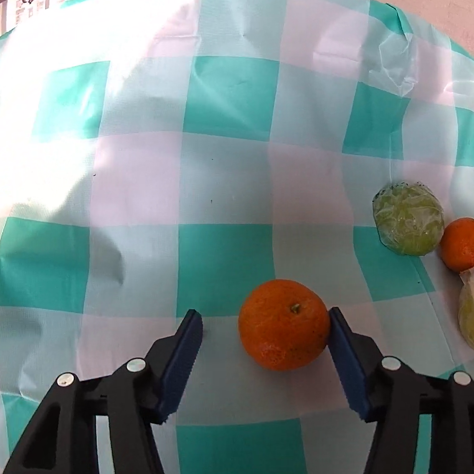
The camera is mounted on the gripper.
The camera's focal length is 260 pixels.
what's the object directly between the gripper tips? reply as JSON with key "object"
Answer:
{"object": "orange citrus fruit"}
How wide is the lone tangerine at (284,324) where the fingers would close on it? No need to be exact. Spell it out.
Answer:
four centimetres
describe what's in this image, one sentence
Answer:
A black two-fingered gripper is positioned around an orange citrus fruit on a teal and white checkered tablecloth, with more fruit at the right edge, some of it wrapped in plastic.
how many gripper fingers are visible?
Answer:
Two gripper fingers
